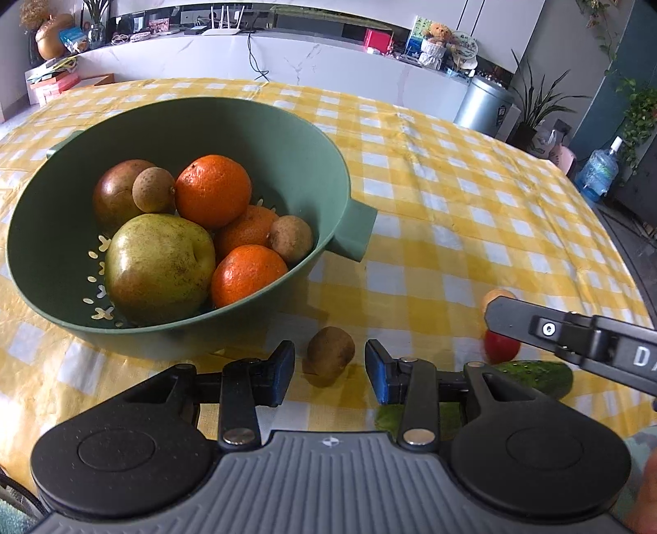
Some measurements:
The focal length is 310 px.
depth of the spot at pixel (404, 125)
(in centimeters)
41.0 centimeters or so.
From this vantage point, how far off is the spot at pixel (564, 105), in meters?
I'd estimate 1.443 meters.
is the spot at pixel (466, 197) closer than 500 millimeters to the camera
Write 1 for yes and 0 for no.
1
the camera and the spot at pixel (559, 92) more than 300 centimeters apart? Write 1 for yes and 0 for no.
0
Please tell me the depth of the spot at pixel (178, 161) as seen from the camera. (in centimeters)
Its depth is about 20.9 centimeters.
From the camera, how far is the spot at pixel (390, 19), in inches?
The depth is 50.1 inches.
